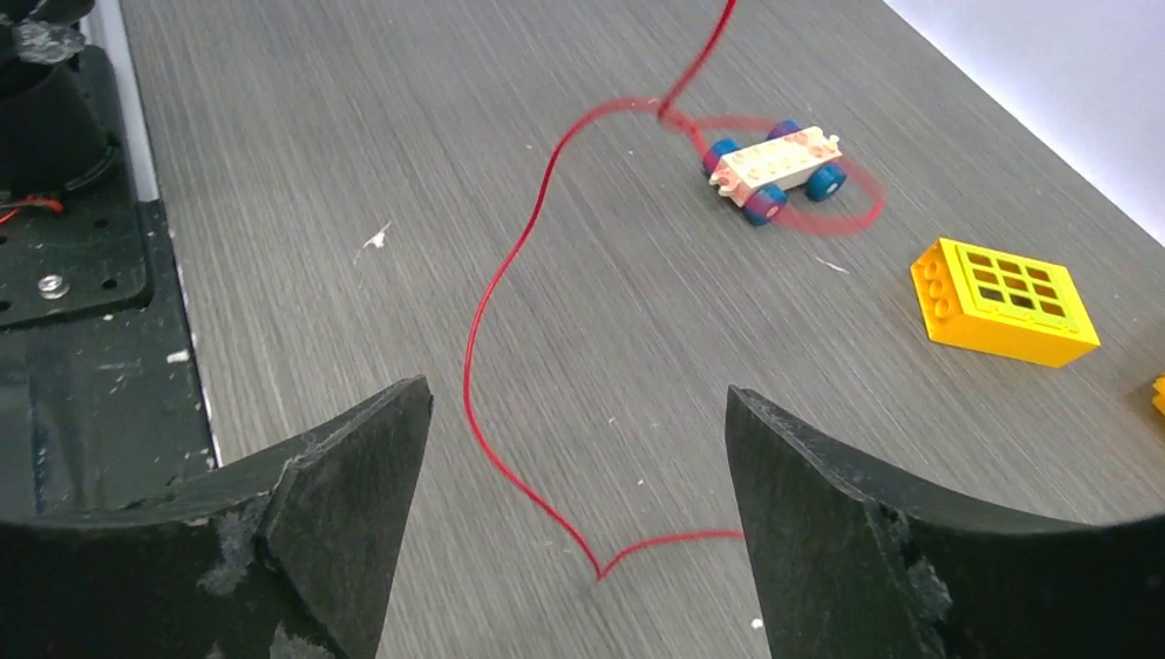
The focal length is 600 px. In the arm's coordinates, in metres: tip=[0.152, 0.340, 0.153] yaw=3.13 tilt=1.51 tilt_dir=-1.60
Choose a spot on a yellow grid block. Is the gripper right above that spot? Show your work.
Yellow grid block: pixel (1000, 305)
Spot straight below the gripper: (518, 551)
Gap right in the picture ≈ 0.284 m
Gap up in the picture ≈ 0.151 m
Picture right, in the arm's axes = (cos(yaw), sin(yaw)) = (cos(3.13), sin(3.13)) = (-1.000, 0.012)
Picture up, in the arm's axes = (-sin(yaw), cos(yaw)) = (-0.012, -1.000)
Move = gap right × picture right + gap up × picture up = 0.284 × (-1.000, 0.012) + 0.151 × (-0.012, -1.000) = (-0.286, -0.148) m
Target = tip + move = (0.152, 0.340) + (-0.286, -0.148) = (-0.134, 0.192) m
Distance to move = √((-0.286)² + (-0.148)²) = 0.322 m
Lined up (within 0.02 m)? 0.322 ≥ 0.02, so no
